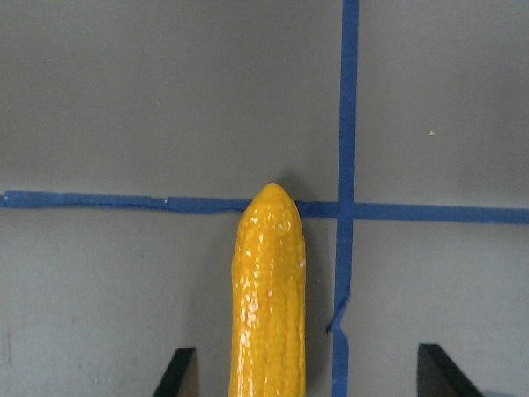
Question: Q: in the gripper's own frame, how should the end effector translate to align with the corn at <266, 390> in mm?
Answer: left by 17 millimetres / down by 33 millimetres

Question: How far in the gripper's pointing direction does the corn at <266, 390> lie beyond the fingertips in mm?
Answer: 39 millimetres

